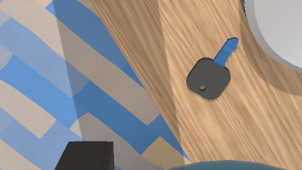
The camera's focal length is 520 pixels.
Query: What side-to-side motion aligns the claw with the key?
Result: 1.4 cm right
Query: Along the approach vector, what's the offset from the TCP to the key?
Result: 15.7 cm
